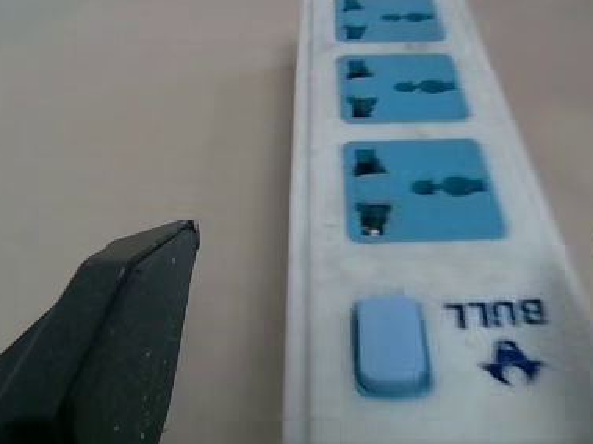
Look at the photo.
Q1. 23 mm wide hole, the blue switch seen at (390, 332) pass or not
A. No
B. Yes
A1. B.

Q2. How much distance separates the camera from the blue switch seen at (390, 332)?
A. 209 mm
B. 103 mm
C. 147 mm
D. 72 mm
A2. B.

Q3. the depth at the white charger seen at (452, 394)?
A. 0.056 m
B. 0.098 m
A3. B.

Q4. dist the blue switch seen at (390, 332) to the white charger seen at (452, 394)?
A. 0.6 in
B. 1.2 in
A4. A.

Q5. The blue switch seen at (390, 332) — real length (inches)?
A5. 0.7 in

